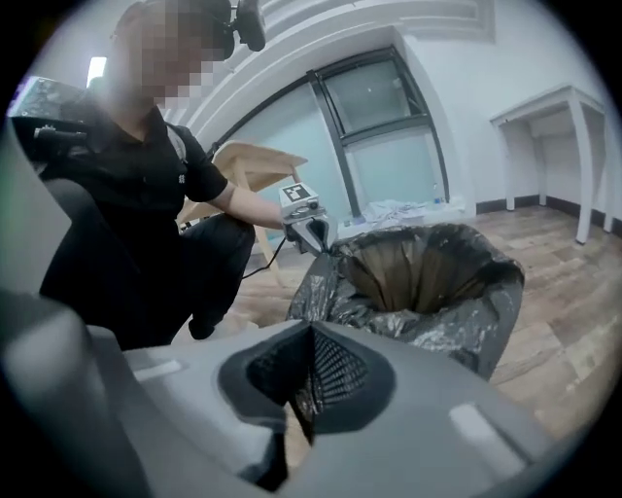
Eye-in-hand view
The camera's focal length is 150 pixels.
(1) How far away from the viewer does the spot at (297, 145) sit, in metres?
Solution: 1.46 m
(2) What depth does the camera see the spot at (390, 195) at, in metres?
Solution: 1.31 m
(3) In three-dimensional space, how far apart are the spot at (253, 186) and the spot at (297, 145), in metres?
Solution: 0.80 m
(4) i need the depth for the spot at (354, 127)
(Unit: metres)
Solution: 1.26 m
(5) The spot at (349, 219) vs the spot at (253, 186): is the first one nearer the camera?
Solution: no
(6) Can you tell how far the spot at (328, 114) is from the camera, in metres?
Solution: 1.16 m
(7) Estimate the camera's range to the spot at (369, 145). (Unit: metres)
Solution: 1.20 m
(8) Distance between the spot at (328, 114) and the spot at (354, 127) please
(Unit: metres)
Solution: 0.30 m
